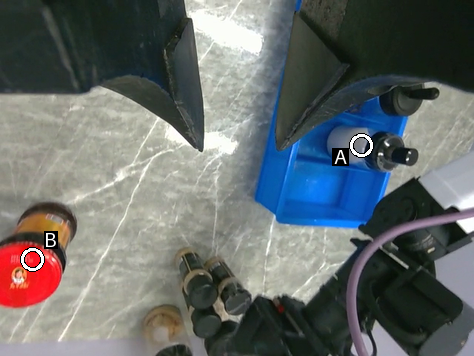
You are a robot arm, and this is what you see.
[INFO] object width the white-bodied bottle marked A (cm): 5.7
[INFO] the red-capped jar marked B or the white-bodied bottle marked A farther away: white-bodied bottle
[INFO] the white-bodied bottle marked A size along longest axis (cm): 14.2
